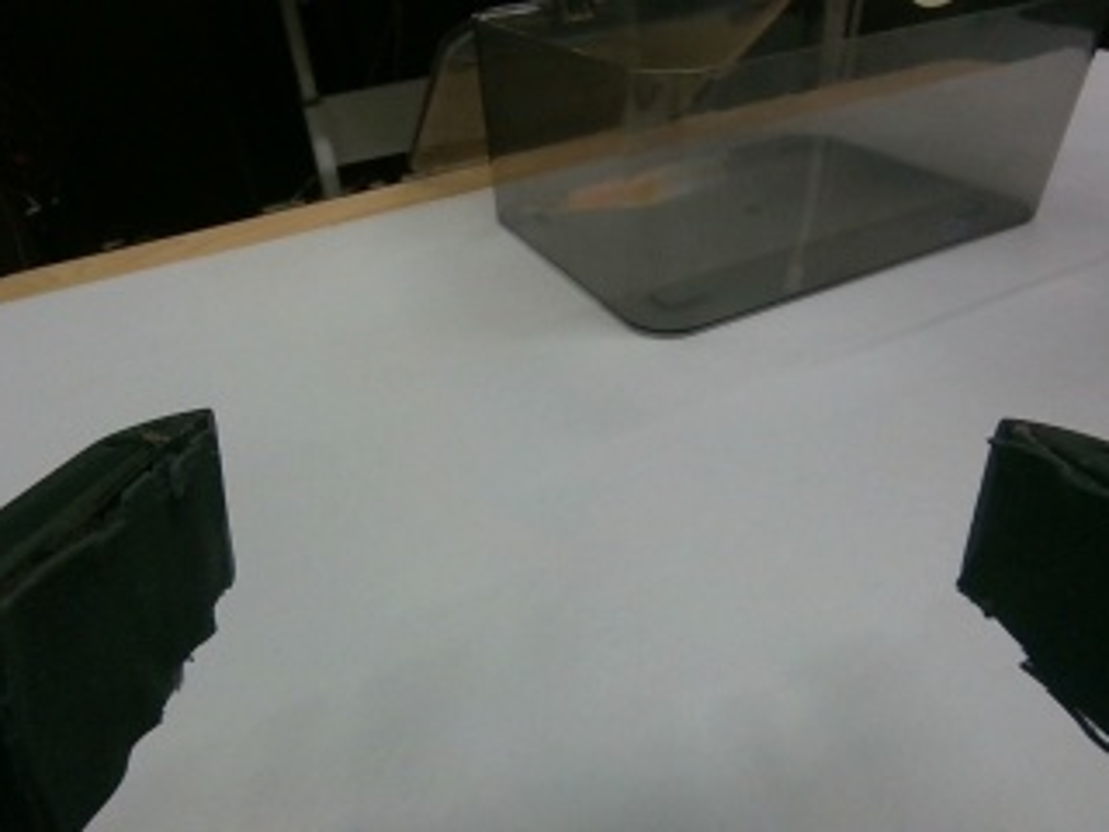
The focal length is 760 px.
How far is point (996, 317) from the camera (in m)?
0.292
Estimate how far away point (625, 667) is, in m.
0.182
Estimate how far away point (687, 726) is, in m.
0.168
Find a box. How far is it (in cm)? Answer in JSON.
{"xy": [753, 147], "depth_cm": 26.1}
